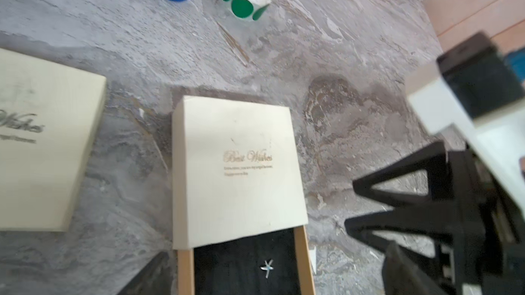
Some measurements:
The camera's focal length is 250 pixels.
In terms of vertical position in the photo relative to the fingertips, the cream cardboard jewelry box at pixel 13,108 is further up.
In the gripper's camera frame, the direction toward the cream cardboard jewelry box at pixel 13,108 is up.
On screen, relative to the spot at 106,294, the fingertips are higher.
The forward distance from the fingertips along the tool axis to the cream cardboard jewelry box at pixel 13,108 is 49 mm.
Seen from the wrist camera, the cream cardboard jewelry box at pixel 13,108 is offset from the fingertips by 128 mm left.
